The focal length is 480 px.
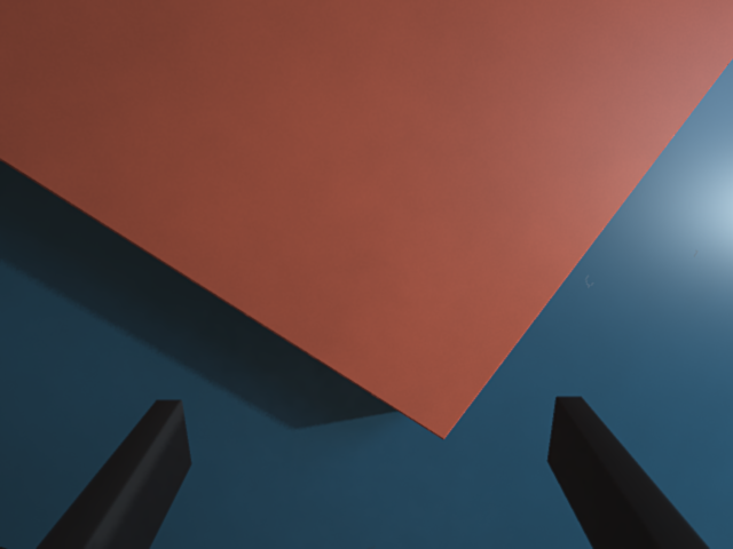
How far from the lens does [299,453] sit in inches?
7.73

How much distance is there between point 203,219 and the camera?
0.147 metres

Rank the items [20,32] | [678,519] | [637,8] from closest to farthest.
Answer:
[678,519] < [20,32] < [637,8]

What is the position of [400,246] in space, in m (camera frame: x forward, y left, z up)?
(0.158, -0.011, 0.009)

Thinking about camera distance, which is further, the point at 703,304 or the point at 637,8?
the point at 703,304

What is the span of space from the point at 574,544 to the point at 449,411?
120 mm

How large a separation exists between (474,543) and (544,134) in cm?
18.1

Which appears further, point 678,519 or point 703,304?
point 703,304

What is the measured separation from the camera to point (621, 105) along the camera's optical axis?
0.162 metres

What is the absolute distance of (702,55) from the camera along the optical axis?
163 mm

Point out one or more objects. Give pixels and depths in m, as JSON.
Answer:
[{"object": "box", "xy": [360, 157], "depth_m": 0.151}]

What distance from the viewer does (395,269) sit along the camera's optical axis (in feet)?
0.524

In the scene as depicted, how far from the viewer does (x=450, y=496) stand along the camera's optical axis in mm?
212

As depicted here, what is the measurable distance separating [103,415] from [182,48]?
135 millimetres

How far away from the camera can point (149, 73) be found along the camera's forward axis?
13.7cm

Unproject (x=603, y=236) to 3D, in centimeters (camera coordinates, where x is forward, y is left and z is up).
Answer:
(20.0, -9.9, 1.6)

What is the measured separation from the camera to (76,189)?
13.9 centimetres

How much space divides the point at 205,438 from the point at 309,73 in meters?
0.141
